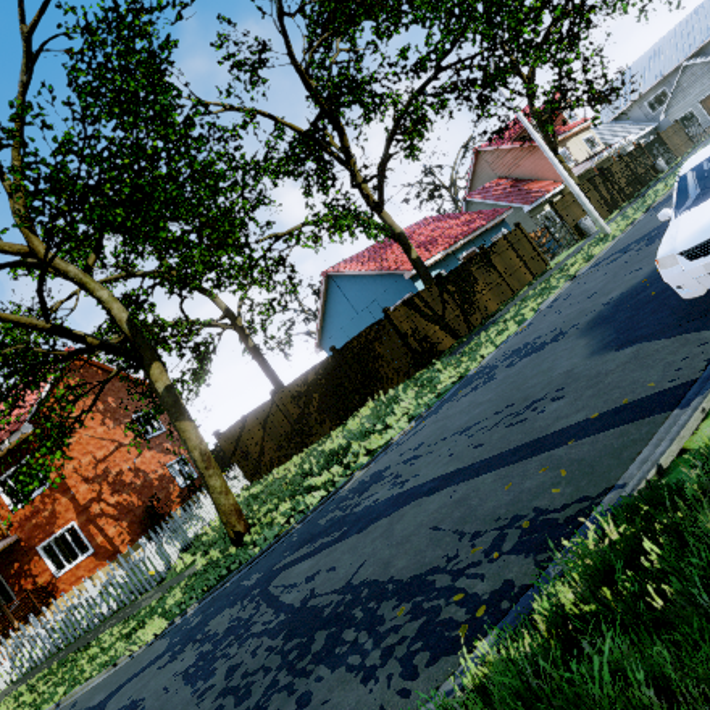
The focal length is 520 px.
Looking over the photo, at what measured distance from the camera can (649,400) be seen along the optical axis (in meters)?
4.90

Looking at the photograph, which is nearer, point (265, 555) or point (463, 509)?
point (463, 509)

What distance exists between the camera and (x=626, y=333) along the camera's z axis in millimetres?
7320

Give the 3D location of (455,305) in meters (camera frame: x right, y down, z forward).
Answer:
(3.92, -1.94, 20.63)

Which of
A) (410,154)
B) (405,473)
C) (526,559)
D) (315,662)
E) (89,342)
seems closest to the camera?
(526,559)

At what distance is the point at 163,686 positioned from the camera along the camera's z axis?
609 cm

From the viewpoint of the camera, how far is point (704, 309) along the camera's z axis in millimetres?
6234

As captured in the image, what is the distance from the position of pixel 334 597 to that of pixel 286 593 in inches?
53.3

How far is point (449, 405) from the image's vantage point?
10658 mm

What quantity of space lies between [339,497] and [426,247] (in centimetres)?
2178

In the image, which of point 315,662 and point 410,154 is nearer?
point 315,662

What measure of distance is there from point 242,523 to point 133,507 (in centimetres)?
1281

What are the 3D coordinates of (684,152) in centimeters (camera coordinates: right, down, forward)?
(2373, -1463, 3862)

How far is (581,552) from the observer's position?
3.14m

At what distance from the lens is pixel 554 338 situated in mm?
10100

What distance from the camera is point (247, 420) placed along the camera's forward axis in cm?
1974

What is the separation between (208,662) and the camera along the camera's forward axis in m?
5.86

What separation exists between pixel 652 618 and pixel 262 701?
3284mm

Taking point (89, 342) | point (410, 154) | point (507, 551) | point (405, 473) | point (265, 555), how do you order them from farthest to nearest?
point (410, 154)
point (89, 342)
point (265, 555)
point (405, 473)
point (507, 551)

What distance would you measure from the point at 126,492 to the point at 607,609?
73.2 ft

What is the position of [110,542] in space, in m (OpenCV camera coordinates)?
(-9.34, 7.16, 19.18)

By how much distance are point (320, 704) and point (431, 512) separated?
2.47 m

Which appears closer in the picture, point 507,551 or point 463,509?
point 507,551
